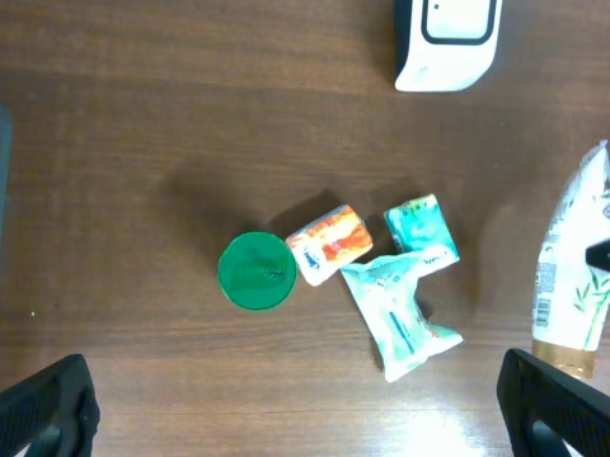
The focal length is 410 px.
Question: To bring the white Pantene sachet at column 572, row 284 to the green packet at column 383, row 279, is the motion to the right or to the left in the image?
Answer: left

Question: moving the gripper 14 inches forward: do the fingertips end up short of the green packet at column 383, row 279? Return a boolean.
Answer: false

